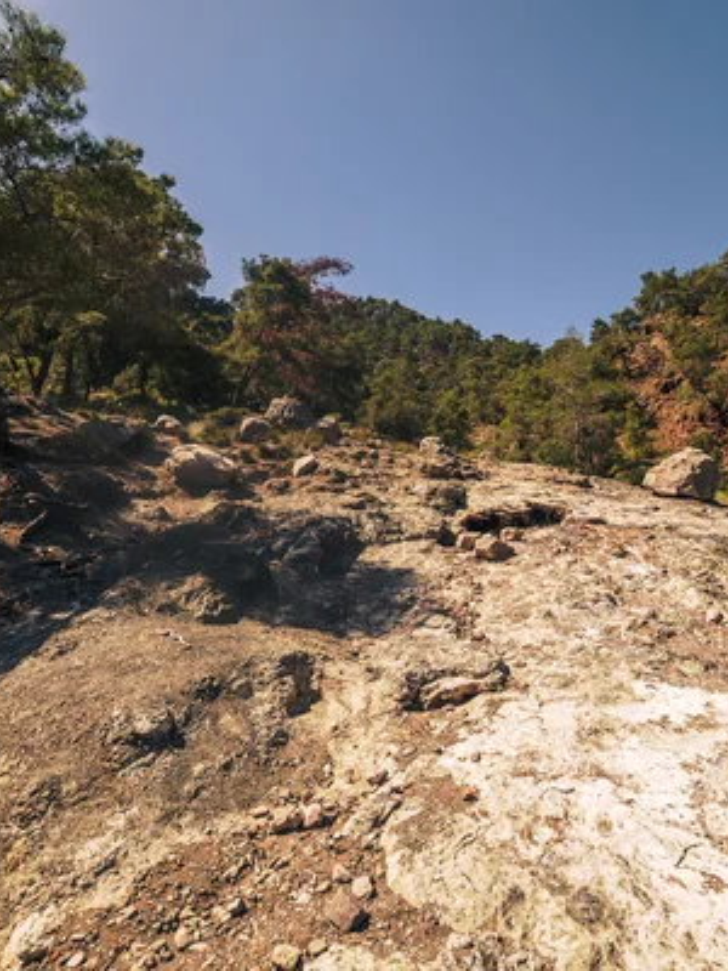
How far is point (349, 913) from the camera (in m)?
3.191
